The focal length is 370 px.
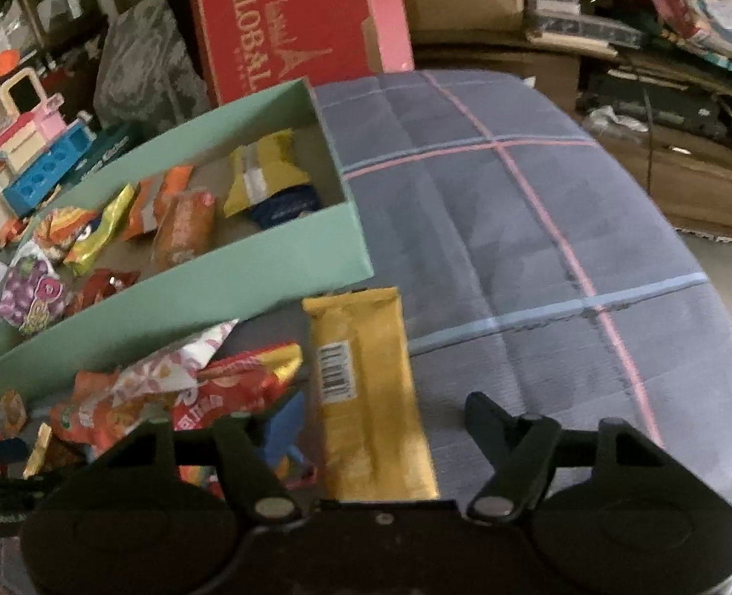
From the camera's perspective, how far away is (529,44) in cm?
45.2

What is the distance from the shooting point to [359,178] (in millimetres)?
286

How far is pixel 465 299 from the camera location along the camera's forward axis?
19.9cm

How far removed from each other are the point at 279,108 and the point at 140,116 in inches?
32.63

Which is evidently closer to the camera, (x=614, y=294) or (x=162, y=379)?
(x=162, y=379)

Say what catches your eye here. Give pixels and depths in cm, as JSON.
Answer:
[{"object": "green box", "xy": [178, 297], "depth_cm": 19.3}, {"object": "grey cushion", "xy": [143, 72], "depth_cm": 74.6}, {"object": "long yellow bar", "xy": [363, 392], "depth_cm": 16.0}, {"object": "red GLOBAL box", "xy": [288, 32], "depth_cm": 45.1}]

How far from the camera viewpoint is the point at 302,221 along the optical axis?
18.0 centimetres

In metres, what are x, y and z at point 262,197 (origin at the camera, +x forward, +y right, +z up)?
(0.270, -0.079, 0.076)

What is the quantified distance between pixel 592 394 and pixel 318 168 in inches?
10.23

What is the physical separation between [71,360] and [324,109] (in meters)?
0.362

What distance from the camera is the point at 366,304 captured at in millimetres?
192

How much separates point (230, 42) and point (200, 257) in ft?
1.624

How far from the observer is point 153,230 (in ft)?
0.936

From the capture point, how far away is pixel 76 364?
20.9cm

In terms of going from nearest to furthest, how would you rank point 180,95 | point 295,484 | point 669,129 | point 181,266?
point 295,484 → point 181,266 → point 669,129 → point 180,95

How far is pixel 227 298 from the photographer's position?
0.671 feet

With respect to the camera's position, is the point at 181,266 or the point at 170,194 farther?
the point at 170,194

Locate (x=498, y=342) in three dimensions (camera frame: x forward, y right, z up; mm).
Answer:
(179, 67, -23)
